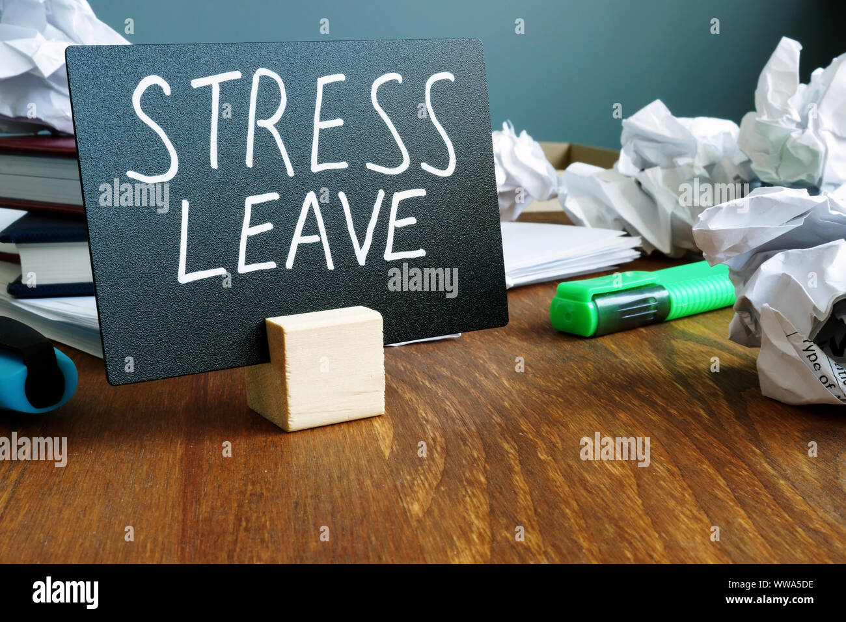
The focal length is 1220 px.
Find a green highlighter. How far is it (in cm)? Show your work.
Position in the image: (639, 298)
Edges: (549, 314), (730, 283)
Size in pixels = √((730 − 549)² + (314 − 283)²) = 184 px
Physical size ≈ 7.9 cm
Depth = focal length × physical size / size in pixels = 1220 × 7.9 / 184 = 52.4 cm
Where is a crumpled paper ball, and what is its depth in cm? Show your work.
Position in the image: (660, 177)
Edges: (567, 211), (739, 149)
Size in pixels = √((739 − 567)² + (211 − 149)²) = 183 px
Physical size ≈ 9.7 cm
Depth = focal length × physical size / size in pixels = 1220 × 9.7 / 183 = 64.7 cm
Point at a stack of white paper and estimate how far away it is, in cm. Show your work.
Position in the image: (561, 251)
Edges: (504, 255), (639, 244)
Size in pixels = √((639 − 504)² + (255 − 244)²) = 135 px
Physical size ≈ 6.6 cm
Depth = focal length × physical size / size in pixels = 1220 × 6.6 / 135 = 59.6 cm
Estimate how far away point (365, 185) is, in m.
0.457
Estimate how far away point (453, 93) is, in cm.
47.5
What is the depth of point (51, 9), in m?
0.556
